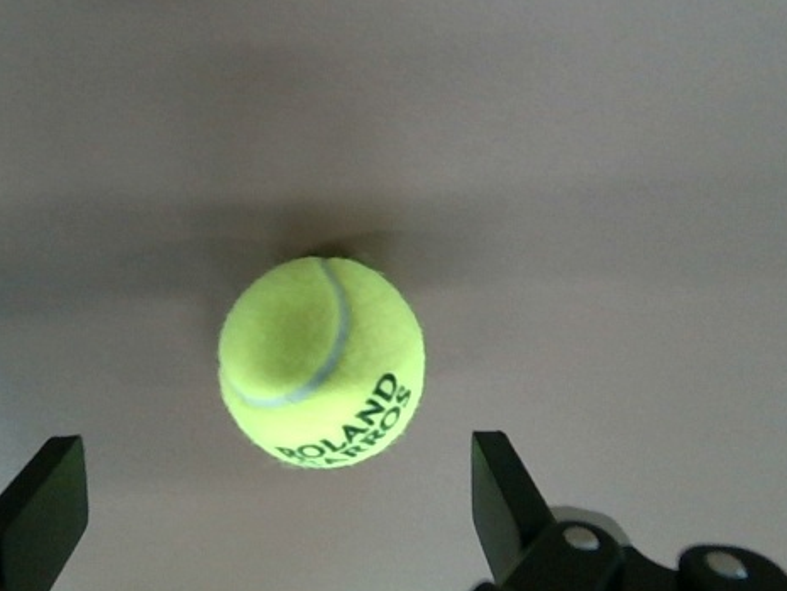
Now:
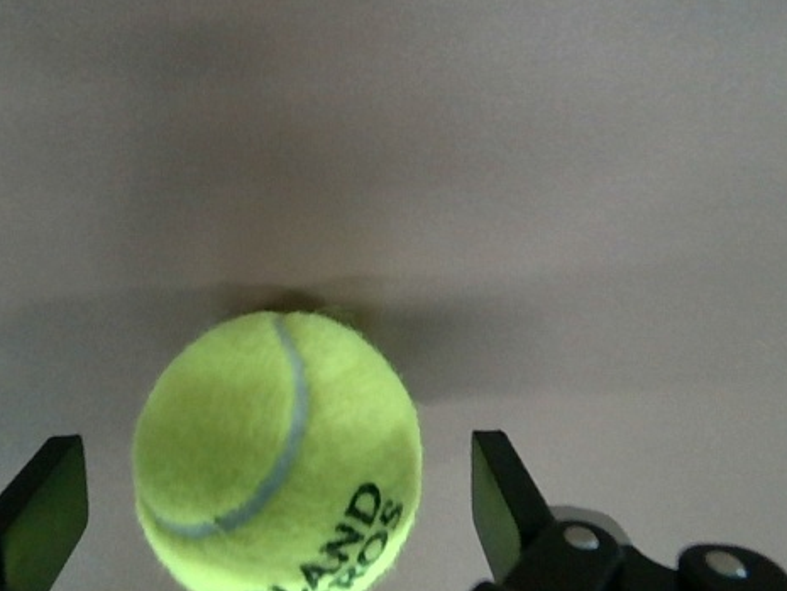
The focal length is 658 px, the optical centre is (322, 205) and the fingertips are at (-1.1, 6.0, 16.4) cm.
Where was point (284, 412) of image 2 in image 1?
[333, 324]
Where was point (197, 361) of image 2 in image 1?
[268, 290]
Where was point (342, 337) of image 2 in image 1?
[370, 276]
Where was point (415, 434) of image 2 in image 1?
[420, 344]
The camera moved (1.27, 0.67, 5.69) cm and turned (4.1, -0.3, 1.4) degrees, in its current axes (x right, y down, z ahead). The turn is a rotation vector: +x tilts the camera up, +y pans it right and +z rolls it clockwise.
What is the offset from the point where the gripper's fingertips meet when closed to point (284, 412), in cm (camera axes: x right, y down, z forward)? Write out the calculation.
Match in image 1: (333, 324)
Lens distortion: small
With the camera's turn undone = (333, 324) rotated by (-4.1, 0.3, -1.4) degrees = (340, 373)
Parallax in x = 340 - 284 = 56 px
Pixels from centre = 340 - 322 = 18 px
Depth = (focal length * move right - pixels from centre * move ahead) / parallax = (658 * 1.27 - 18 * 5.69) / 56 = (835.66 - 102.42) / 56 = 733.24 / 56 = 13.1 cm
Right of the camera = (x - centre x) * depth / focal length = (284 - 322) * 13.1 / 658 = -0.8 cm
Down from the camera = (y - centre y) * depth / focal length = (412 - 205) * 13.1 / 658 = 4.1 cm
From the fingertips = (right, down, depth) - fingertips = (-0.8, 4.1, 13.1) - (-1.1, 6.0, 16.4) = (0.3, -1.9, -3.3) cm
If I closed now, would that point be between the fingertips? no
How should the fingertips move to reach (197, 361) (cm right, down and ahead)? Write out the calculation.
Match in image 1: (268, 290)
Lens distortion: small
With the camera's turn undone = (268, 290) rotated by (-4.1, 0.3, -1.4) degrees = (274, 340)
Parallax in x = 274 - 197 = 77 px
Pixels from centre = 274 - 322 = -48 px
Depth = (focal length * move right - pixels from centre * move ahead) / parallax = (658 * 1.27 - (-48) * 5.69) / 77 = (835.66 - (-273.12)) / 77 = 1108.78 / 77 = 14.4 cm
Right of the camera = (x - centre x) * depth / focal length = (197 - 322) * 14.4 / 658 = -2.7 cm
Down from the camera = (y - centre y) * depth / focal length = (361 - 205) * 14.4 / 658 = 3.4 cm
From the fingertips = (right, down, depth) - fingertips = (-2.7, 3.4, 14.4) - (-1.1, 6.0, 16.4) = (-1.6, -2.6, -2.0) cm
If I closed now, would that point be between the fingertips? no
